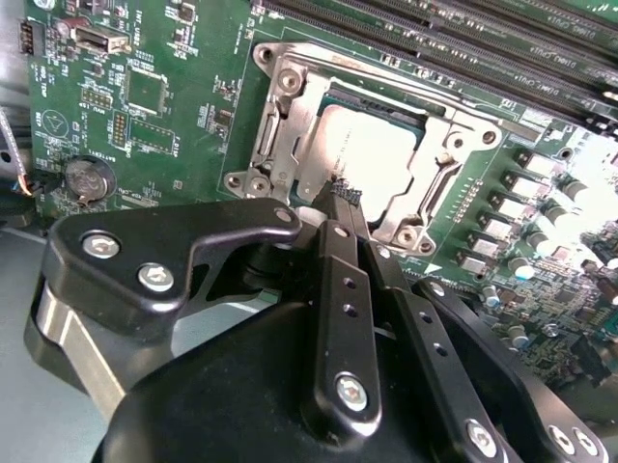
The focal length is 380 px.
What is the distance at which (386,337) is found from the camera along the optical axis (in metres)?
0.09

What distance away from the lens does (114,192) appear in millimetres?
185

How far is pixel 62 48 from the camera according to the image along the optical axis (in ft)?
0.51

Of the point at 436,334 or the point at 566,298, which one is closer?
the point at 436,334

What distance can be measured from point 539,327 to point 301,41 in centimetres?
18.2

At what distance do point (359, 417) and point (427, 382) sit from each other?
21 millimetres

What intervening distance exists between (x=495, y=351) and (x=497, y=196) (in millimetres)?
84

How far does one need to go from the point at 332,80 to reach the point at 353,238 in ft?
0.20

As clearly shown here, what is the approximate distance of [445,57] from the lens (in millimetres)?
138

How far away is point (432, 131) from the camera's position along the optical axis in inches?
5.80

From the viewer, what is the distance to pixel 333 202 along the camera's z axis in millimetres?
150

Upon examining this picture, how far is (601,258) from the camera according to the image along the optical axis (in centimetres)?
16.6

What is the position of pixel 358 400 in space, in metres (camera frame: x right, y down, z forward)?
(0.008, 0.029, 0.064)

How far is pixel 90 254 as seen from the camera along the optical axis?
0.07 meters

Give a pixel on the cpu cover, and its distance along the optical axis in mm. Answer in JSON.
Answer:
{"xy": [291, 116], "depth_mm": 150}

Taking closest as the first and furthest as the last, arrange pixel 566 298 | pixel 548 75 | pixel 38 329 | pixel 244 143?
1. pixel 38 329
2. pixel 548 75
3. pixel 244 143
4. pixel 566 298

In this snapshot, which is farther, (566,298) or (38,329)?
(566,298)

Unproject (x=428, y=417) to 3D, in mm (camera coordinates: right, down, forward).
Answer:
(23, 35, 71)
